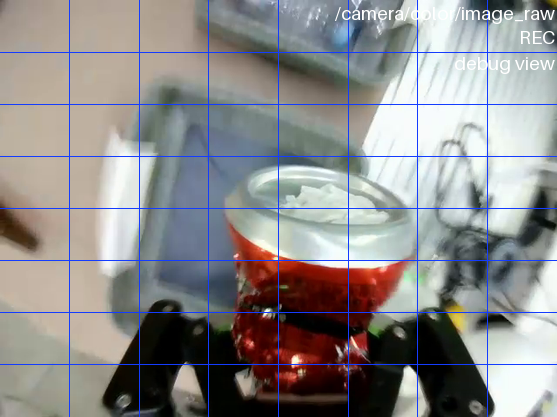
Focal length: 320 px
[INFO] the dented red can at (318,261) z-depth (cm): 9.0
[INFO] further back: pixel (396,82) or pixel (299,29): pixel (396,82)
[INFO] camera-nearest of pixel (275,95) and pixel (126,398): pixel (126,398)
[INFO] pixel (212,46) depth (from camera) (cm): 33.3
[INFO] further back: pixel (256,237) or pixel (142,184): pixel (142,184)
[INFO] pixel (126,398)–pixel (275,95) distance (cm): 34.4
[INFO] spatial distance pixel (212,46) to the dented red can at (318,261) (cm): 33.4
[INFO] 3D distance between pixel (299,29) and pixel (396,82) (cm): 27.3
